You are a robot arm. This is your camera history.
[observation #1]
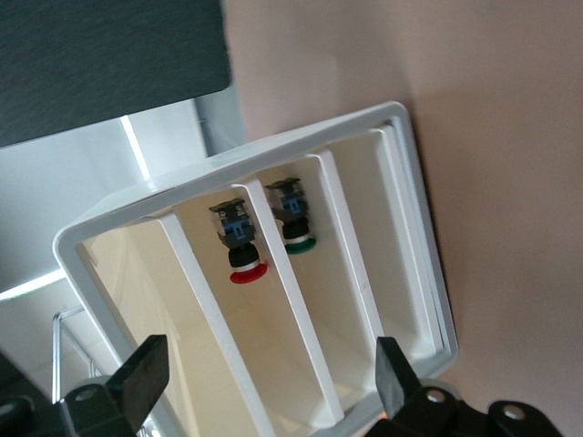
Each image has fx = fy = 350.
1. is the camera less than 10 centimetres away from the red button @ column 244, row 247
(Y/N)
N
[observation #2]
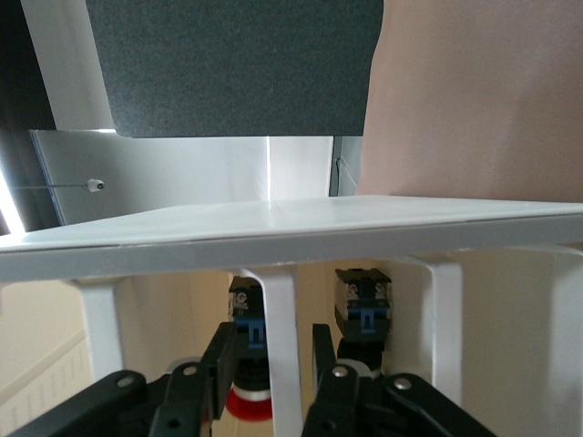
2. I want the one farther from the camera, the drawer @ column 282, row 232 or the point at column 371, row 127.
the point at column 371, row 127
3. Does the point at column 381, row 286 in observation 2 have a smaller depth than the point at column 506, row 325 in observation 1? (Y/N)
Y
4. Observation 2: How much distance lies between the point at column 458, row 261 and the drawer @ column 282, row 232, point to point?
7.2 centimetres
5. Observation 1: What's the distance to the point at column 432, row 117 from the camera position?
30.0 centimetres
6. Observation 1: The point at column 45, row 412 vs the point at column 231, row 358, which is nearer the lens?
the point at column 45, row 412
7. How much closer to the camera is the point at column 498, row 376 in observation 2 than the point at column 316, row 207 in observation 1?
14.1 centimetres
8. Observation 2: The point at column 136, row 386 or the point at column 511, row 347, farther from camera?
the point at column 511, row 347
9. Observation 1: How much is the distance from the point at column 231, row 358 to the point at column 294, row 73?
36.5 centimetres
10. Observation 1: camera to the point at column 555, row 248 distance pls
24.7 centimetres
